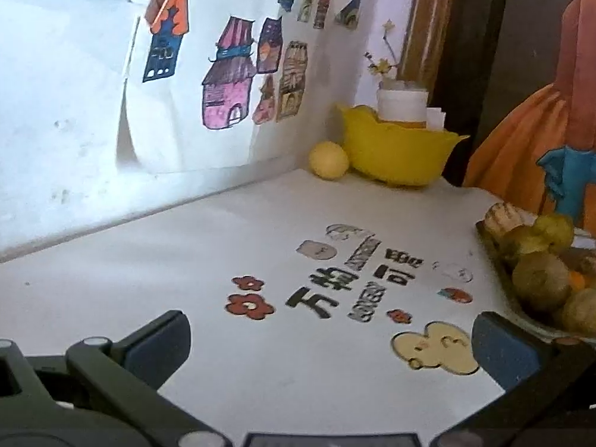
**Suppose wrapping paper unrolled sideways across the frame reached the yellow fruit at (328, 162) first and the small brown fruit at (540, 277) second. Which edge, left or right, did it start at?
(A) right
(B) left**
(B)

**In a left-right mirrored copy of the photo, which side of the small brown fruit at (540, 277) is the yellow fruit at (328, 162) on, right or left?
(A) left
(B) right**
(B)

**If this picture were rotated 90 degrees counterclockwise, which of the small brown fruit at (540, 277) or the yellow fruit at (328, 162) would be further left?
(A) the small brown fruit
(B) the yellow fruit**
(B)

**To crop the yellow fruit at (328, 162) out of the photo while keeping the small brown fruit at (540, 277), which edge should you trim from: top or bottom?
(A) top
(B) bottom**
(A)

